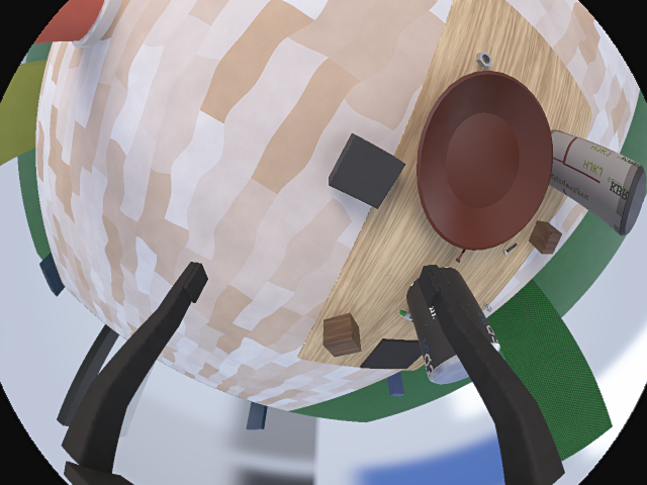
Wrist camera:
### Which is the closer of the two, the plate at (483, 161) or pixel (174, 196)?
The plate at (483, 161).

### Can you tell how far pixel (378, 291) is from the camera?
0.241 m.

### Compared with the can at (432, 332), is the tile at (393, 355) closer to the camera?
No.

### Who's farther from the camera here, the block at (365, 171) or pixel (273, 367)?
Pixel (273, 367).

